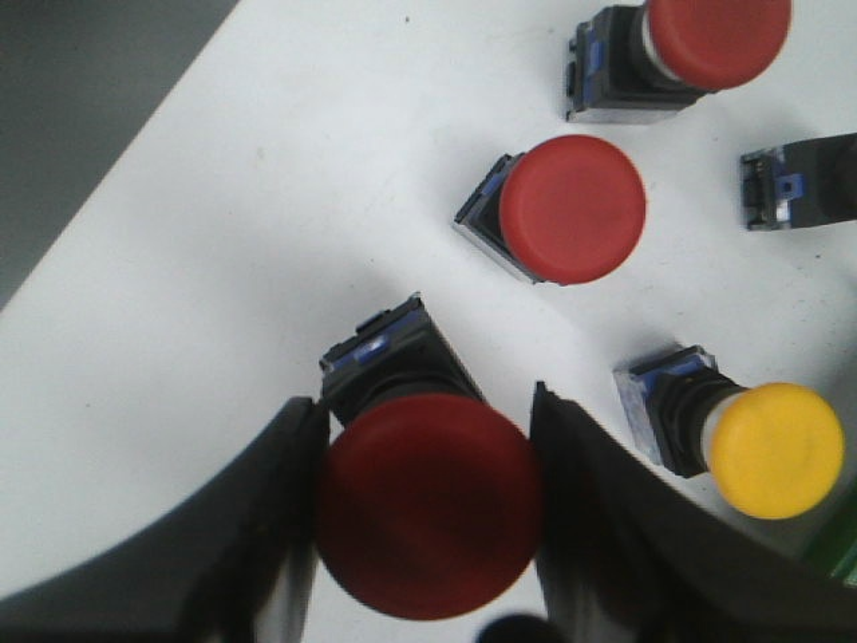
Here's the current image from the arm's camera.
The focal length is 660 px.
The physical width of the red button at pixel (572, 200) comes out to 38 millimetres.
